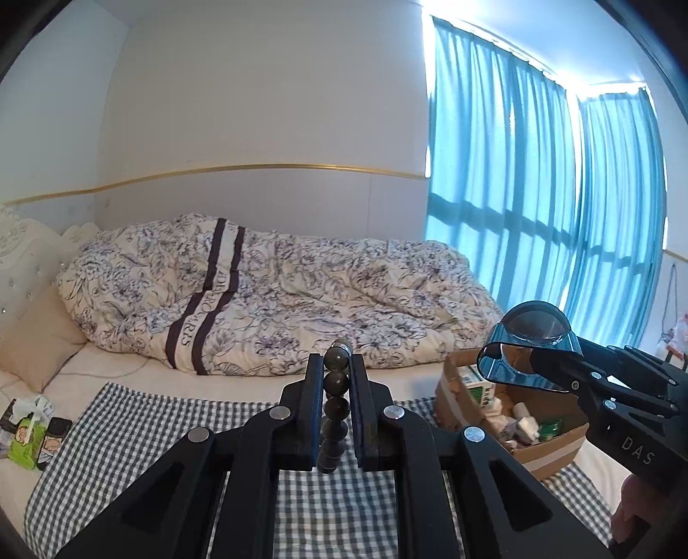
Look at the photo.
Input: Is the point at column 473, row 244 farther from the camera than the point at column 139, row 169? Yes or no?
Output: yes
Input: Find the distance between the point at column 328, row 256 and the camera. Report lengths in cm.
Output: 99.0cm
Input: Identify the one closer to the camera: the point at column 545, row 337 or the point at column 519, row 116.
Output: the point at column 545, row 337
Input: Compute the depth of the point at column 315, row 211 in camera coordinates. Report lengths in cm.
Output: 131.0cm
